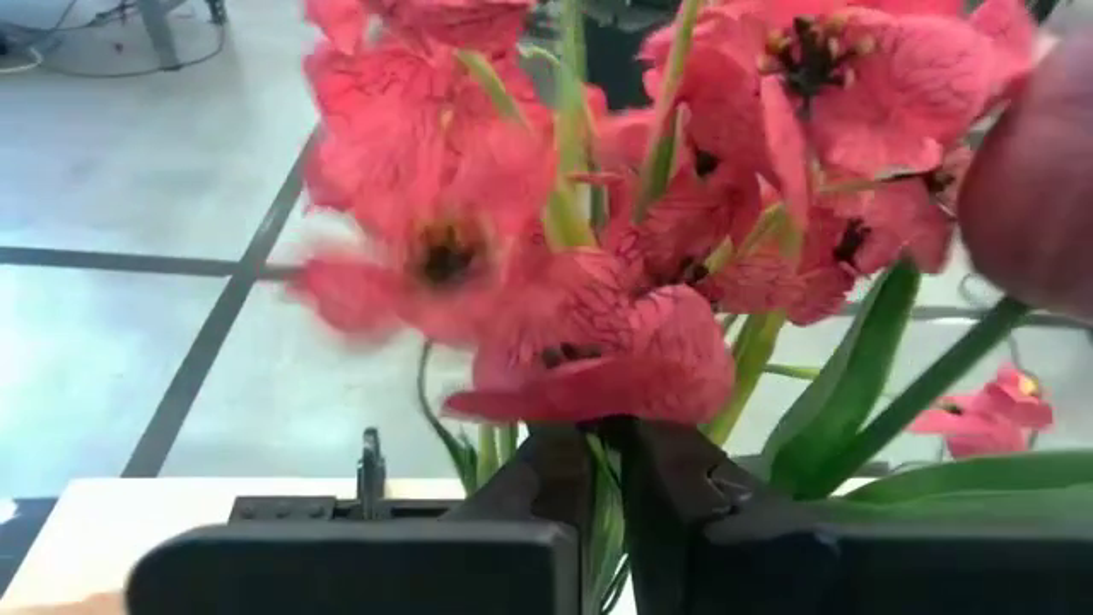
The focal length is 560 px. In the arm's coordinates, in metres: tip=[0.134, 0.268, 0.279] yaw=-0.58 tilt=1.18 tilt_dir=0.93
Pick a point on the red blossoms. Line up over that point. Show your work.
Red blossoms: at (581, 342)
Going straight down, the gripper lands at: (602, 409)
Error right in the picture ≈ -0.007 m
Error up in the picture ≈ -0.001 m
Picture right, in the arm's axes = (cos(yaw), sin(yaw)) = (cos(-0.58), sin(-0.58)) = (0.836, -0.548)
Picture up, in the arm's axes = (-sin(yaw), cos(yaw)) = (0.548, 0.836)
Move = error right * picture right + error up * picture up = -0.007 * (0.836, -0.548) + (-0.001) * (0.548, 0.836) = (-0.006, 0.003) m
Goal = tip + move = (0.134, 0.268) + (-0.006, 0.003) = (0.128, 0.271) m
Length of the move = sqrt((-0.006)^2 + 0.003^2) = 0.007 m
Lined up already (within 0.02 m)? 0.007 < 0.02, so yes
